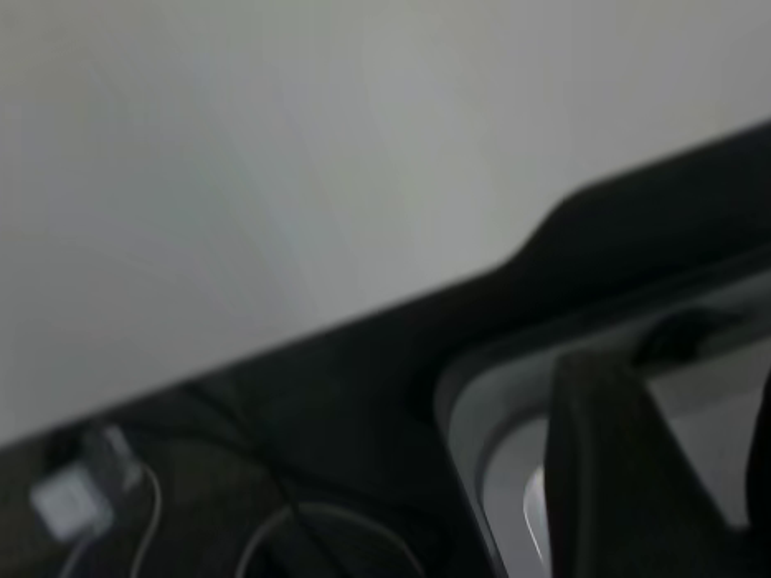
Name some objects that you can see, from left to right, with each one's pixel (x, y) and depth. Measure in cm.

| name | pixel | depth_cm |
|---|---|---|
| black cable | [142, 428] | 158.7 |
| white cable | [278, 519] | 160.0 |
| black cable | [284, 468] | 159.7 |

